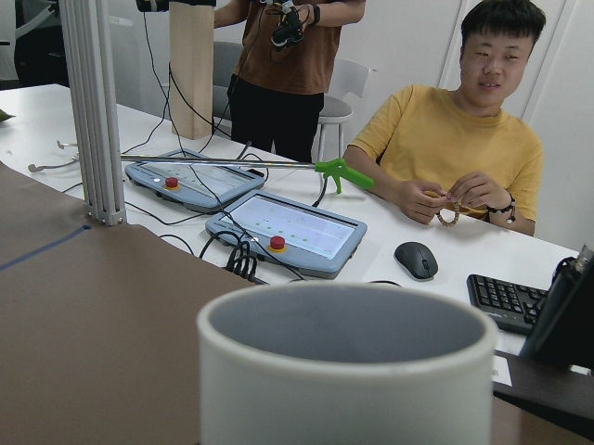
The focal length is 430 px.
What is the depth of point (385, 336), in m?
0.156
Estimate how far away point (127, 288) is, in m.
0.577
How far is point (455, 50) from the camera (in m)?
2.101
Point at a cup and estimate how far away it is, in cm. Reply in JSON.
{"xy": [369, 359], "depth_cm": 15.8}
